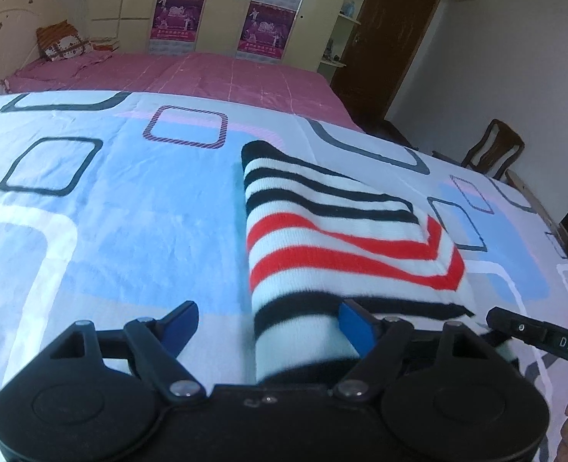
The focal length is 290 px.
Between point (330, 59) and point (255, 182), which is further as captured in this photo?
point (330, 59)

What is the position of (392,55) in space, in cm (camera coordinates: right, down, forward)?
(123.3, -195.5, 259.9)

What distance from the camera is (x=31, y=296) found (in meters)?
0.139

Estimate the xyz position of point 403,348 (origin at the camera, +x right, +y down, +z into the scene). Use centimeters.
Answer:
(3.8, 3.6, 7.8)

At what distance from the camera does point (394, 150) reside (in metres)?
0.525

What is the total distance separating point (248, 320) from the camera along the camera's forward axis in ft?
0.619

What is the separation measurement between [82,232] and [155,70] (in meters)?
1.445

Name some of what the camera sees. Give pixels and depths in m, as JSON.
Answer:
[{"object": "folded striped sweater", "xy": [338, 239], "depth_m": 0.216}, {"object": "patterned bedsheet", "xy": [104, 208], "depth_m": 0.215}]

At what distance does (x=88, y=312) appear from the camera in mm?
151

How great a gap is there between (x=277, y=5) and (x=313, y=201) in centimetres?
235.3

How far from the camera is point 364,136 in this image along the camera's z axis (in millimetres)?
521

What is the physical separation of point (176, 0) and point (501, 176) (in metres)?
2.850

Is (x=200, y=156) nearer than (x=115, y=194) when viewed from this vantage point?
No

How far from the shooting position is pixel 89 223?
197 mm

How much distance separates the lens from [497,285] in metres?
0.331

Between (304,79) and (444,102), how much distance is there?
1716 millimetres

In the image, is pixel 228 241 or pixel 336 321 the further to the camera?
pixel 228 241

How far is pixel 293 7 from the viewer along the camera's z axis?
180.9 cm
